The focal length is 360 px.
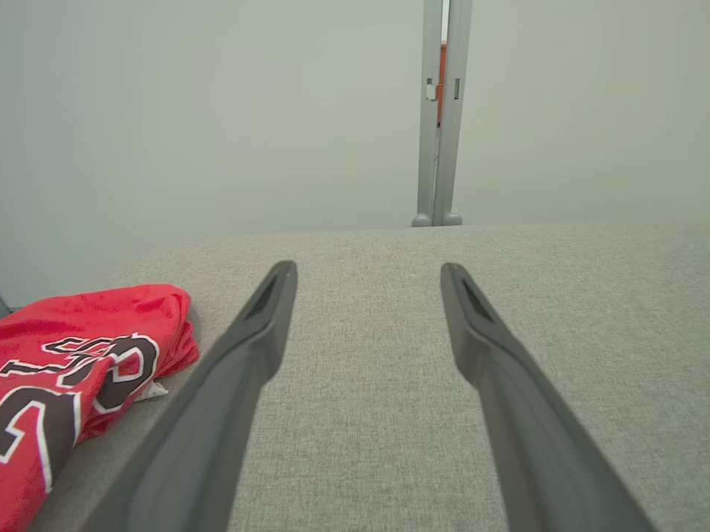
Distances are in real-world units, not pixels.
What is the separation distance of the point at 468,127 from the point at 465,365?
26.90 inches

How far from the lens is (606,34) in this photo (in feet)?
1.934

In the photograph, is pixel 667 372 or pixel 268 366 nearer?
pixel 268 366

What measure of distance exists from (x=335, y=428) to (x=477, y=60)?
646 millimetres

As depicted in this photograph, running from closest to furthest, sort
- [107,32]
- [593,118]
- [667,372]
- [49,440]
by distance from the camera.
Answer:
[49,440]
[667,372]
[107,32]
[593,118]

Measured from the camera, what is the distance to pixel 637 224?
0.425 meters

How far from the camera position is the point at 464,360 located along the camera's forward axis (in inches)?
3.30

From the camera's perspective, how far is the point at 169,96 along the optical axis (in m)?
0.627

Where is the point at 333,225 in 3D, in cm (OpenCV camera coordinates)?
(-4.6, -8.8, 77.5)

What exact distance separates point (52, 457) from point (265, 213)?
0.624m

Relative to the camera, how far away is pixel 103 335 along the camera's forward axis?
274 mm

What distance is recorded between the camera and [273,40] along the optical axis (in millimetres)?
588

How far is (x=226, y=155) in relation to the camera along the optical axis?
687mm

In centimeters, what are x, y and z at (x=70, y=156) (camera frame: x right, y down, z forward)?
(-54.7, -21.2, 67.5)

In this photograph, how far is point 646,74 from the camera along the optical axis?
625 mm

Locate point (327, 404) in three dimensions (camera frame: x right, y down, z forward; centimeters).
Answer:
(-1.7, 8.6, 22.5)

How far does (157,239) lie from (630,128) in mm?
994

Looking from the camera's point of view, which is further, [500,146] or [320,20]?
[500,146]

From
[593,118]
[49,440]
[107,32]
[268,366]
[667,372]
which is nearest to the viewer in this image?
[268,366]

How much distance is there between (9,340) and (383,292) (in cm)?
28.1

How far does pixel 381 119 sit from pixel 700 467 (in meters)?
0.627

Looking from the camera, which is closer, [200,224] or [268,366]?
[268,366]

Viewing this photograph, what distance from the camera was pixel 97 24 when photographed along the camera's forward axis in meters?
0.563
